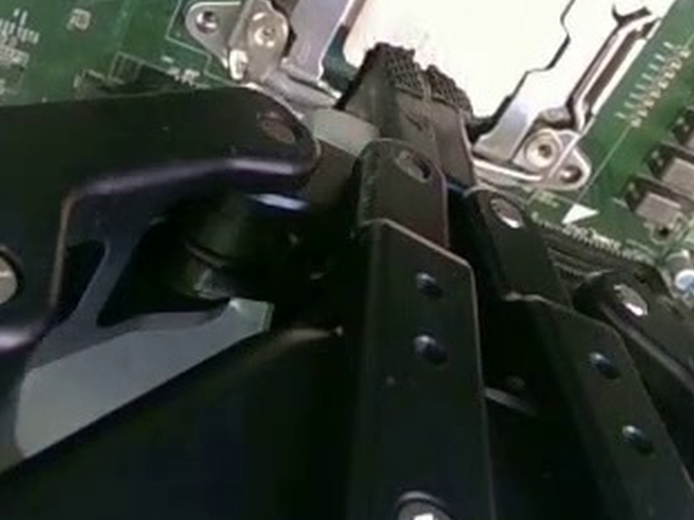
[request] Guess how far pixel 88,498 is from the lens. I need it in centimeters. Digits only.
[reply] 6.4
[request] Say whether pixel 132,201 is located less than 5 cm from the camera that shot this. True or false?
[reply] False
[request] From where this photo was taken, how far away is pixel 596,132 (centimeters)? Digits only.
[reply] 20.8
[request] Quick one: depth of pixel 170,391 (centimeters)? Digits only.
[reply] 7.6
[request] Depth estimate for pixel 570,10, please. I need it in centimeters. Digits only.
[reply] 18.2
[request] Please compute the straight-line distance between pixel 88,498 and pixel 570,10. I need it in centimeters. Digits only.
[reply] 15.2
